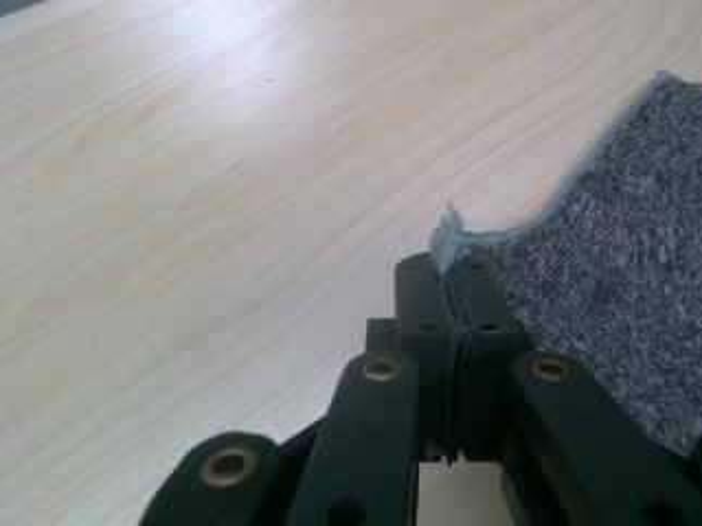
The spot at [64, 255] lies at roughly 21.9 cm from the camera.
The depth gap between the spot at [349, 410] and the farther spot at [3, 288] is 14.6 cm.
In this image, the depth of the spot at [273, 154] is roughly 24.2 cm.
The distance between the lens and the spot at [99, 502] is 17.4 cm.
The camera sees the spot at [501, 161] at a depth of 24.0 cm.
